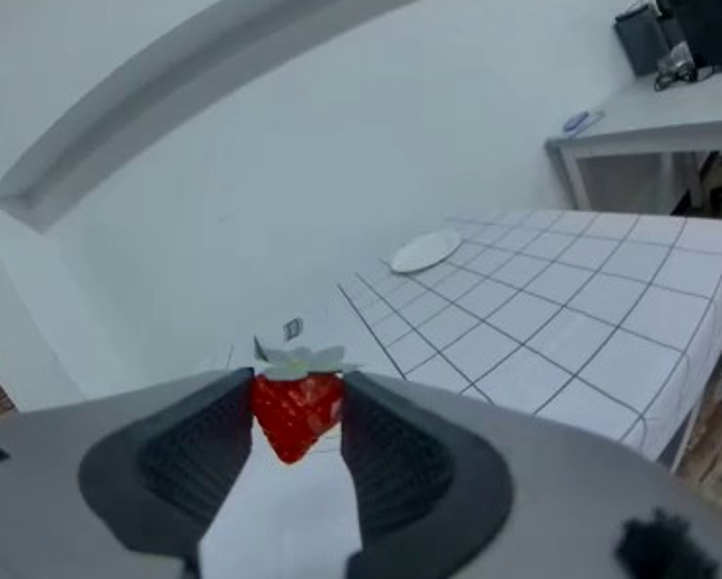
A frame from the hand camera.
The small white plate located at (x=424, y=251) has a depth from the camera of 62 centimetres.
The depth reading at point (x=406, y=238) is 81 centimetres.
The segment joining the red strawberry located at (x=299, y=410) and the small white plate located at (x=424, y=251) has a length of 55 centimetres.
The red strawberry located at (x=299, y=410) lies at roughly 11 centimetres from the camera.
